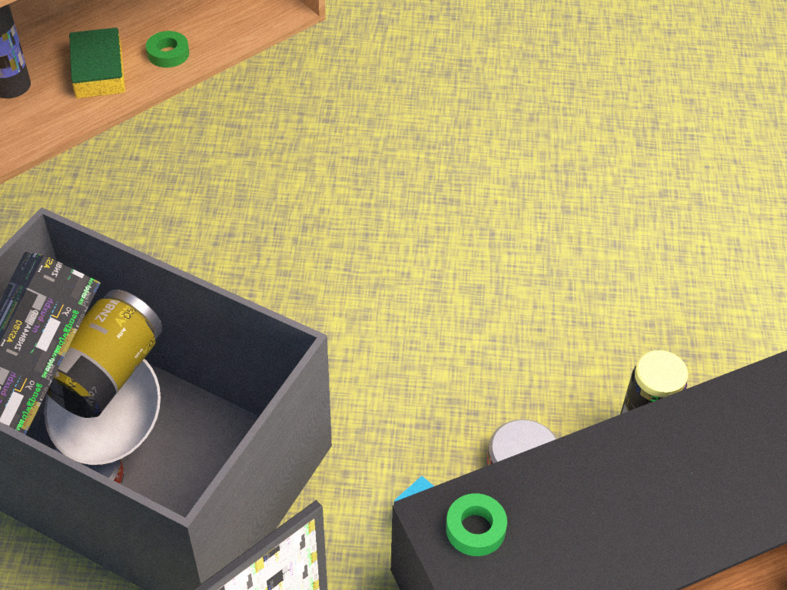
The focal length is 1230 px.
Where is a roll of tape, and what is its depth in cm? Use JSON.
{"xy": [482, 509], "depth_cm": 124.2}
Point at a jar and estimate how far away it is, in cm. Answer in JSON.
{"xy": [104, 353], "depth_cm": 132.2}
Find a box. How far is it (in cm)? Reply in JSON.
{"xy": [37, 332], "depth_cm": 125.3}
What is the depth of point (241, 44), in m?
1.92
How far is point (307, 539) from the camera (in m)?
0.97
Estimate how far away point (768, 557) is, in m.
1.38
